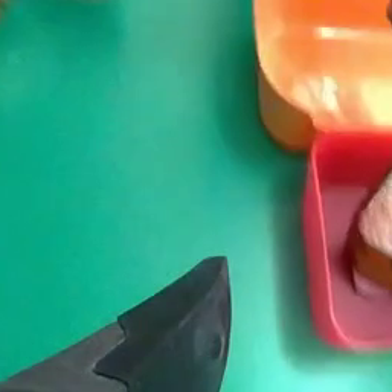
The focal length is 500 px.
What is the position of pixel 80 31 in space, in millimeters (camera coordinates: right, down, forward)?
(-83, -123, 396)

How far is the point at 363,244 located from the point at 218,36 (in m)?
0.21

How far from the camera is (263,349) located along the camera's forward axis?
298mm

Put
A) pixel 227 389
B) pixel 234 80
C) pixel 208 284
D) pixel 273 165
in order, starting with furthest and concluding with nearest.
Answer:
pixel 234 80
pixel 273 165
pixel 227 389
pixel 208 284

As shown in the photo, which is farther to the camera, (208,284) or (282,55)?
(282,55)

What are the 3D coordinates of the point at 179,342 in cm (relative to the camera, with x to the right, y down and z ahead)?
(-0.2, 2.2, 7.7)

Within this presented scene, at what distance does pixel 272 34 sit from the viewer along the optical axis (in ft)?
1.27

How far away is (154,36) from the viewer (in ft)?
1.30

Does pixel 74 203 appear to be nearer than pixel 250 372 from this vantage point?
No

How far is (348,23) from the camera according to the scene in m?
0.39

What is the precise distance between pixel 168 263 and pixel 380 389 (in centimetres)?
15.3

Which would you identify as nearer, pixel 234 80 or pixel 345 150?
pixel 345 150

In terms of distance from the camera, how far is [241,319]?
12.04 inches

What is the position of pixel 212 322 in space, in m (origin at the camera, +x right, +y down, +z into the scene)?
(0.003, 0.023, 0.092)

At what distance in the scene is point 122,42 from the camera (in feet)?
1.29

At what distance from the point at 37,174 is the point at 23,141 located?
2.7 centimetres

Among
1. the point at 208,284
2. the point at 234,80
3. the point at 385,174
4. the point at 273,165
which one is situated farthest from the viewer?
the point at 234,80

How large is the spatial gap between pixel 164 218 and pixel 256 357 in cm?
10.6

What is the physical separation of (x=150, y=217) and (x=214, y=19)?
177mm

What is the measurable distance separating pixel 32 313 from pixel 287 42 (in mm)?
264

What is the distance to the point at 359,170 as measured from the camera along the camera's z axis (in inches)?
12.49

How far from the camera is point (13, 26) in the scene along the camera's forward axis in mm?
395

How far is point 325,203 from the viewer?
0.33m
